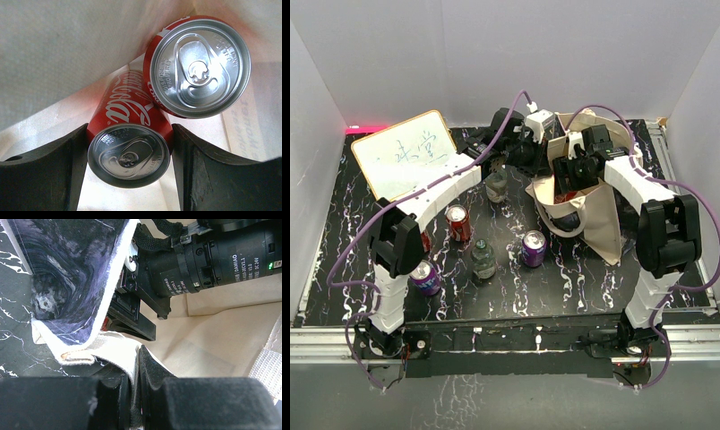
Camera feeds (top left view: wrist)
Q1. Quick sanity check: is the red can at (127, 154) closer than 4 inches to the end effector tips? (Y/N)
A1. Y

